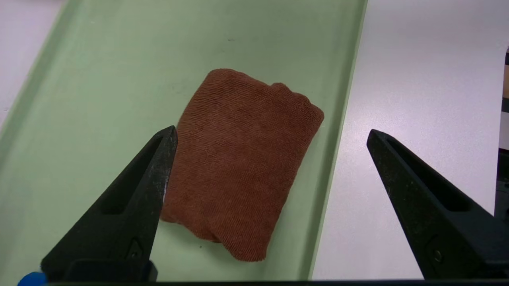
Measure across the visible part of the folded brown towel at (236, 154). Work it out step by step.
Actual size ≈ 11.1 cm
Opposite edges: (201, 238), (266, 84)
Size in pixels = sqrt((266 - 201)^2 + (238 - 84)^2) = 167 px
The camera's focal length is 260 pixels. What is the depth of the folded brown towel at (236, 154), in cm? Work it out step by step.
Depth = focal length * actual size / size in pixels = 260 * 11.1 / 167 = 17.3 cm
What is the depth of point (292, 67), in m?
0.23
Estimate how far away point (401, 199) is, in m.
0.09
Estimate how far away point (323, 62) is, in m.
0.23
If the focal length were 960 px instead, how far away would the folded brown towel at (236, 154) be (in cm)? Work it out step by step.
Depth = focal length * actual size / size in pixels = 960 * 11.1 / 167 = 63.8 cm
